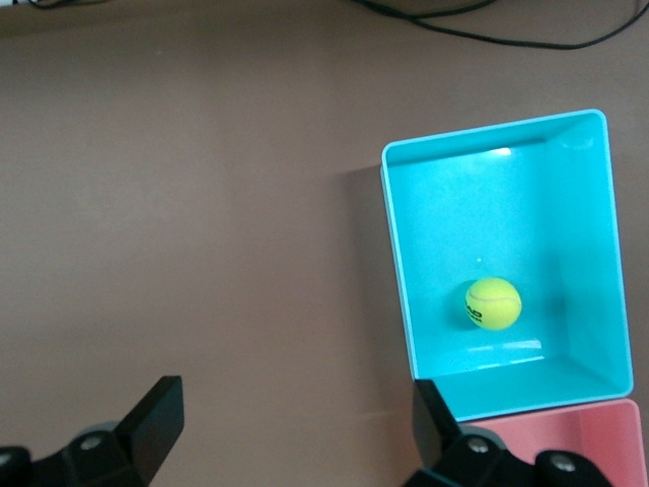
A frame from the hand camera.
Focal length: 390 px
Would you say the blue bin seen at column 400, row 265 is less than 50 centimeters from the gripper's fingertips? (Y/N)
Y
